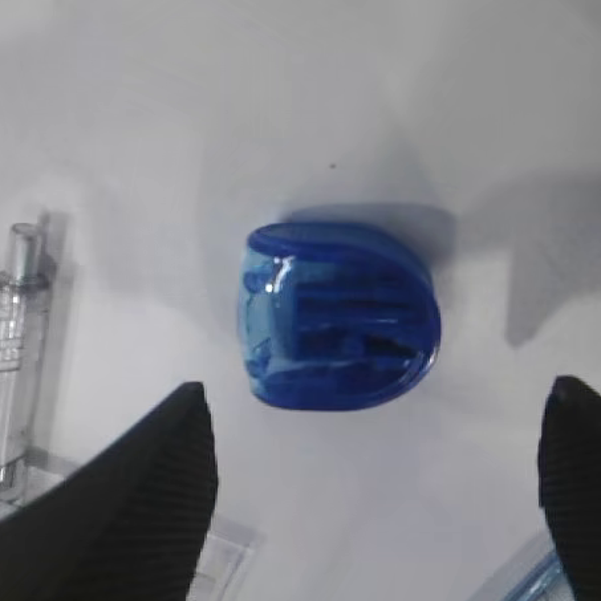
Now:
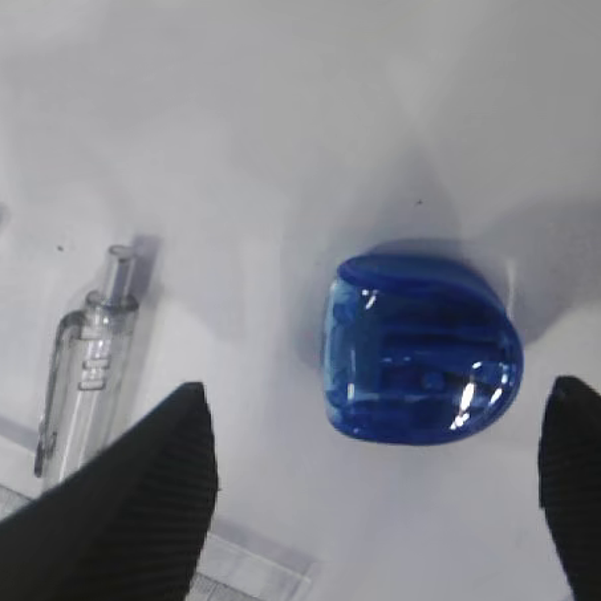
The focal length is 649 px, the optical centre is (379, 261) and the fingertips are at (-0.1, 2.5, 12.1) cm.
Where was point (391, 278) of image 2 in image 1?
[305, 245]
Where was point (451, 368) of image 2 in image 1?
[373, 332]
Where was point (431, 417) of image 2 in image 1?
[354, 382]
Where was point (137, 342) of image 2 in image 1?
[54, 322]
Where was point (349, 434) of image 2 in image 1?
[271, 404]
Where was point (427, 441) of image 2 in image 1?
[352, 406]
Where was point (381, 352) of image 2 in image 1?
[300, 319]
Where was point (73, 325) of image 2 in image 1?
out of view
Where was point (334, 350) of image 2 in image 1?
[250, 321]
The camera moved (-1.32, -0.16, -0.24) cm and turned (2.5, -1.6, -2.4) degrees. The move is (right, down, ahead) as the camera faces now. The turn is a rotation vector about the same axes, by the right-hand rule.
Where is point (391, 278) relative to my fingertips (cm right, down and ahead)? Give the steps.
Match in image 1: (305, 245)
Lens distortion: small
Corrected for the turn = (305, 245) rotated by (-2.5, 1.6, 2.4) degrees = (323, 271)
Parallax in x = 323 - 391 = -68 px
Pixels from centre = 323 - 379 = -56 px
Depth = (focal length × move right - pixels from centre × move ahead) / parallax = (649 × (-1.32) - (-56) × (-0.24)) / (-68) = (-856.68 - 13.44) / (-68) = -870.12 / (-68) = 12.8 cm
Right of the camera = (x - centre x) × depth / focal length = (391 - 379) × 12.8 / 649 = 0.2 cm
Down from the camera = (y - centre y) × depth / focal length = (278 - 261) × 12.8 / 649 = 0.3 cm
From the fingertips = (right, down, depth) - fingertips = (0.2, 0.3, 12.8) - (-0.1, 2.5, 12.1) = (0.3, -2.2, 0.7) cm
If I closed now, would that point be between the fingertips? no
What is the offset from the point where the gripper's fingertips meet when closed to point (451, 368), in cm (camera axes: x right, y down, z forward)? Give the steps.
Match in image 1: (373, 332)
Lens distortion: small
Corrected for the turn = (373, 332) rotated by (-2.5, 1.6, 2.4) degrees = (388, 361)
Parallax in x = 388 - 451 = -63 px
Pixels from centre = 388 - 379 = 9 px
Depth = (focal length × move right - pixels from centre × move ahead) / parallax = (649 × (-1.32) - 9 × (-0.24)) / (-63) = (-856.68 - (-2.16)) / (-63) = -854.52 / (-63) = 13.6 cm
Right of the camera = (x - centre x) × depth / focal length = (451 - 379) × 13.6 / 649 = 1.5 cm
Down from the camera = (y - centre y) × depth / focal length = (368 - 261) × 13.6 / 649 = 2.2 cm
From the fingertips = (right, down, depth) - fingertips = (1.5, 2.2, 13.6) - (-0.1, 2.5, 12.1) = (1.6, -0.3, 1.5) cm
If I closed now, would that point be between the fingertips? maybe
